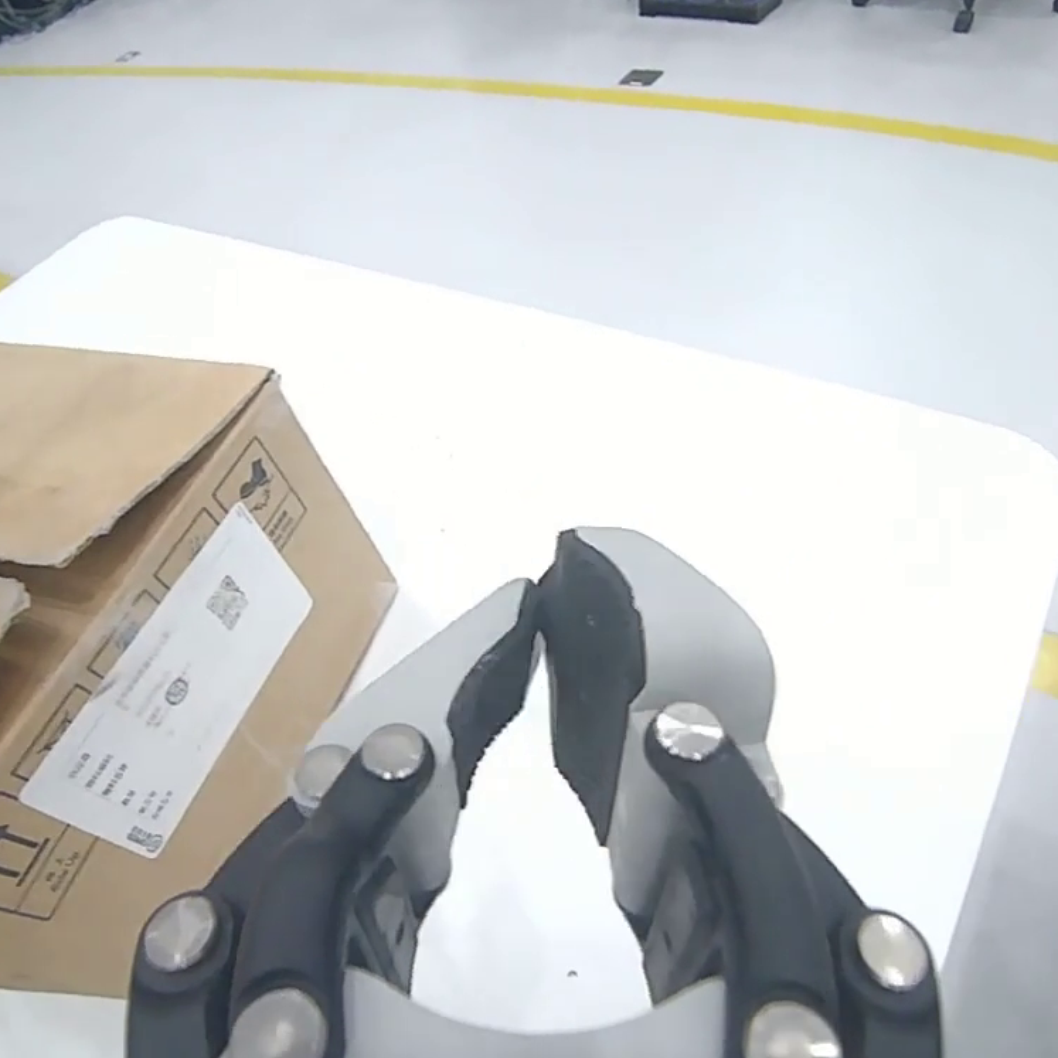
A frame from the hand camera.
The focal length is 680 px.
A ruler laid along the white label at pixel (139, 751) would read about 0.128 m.
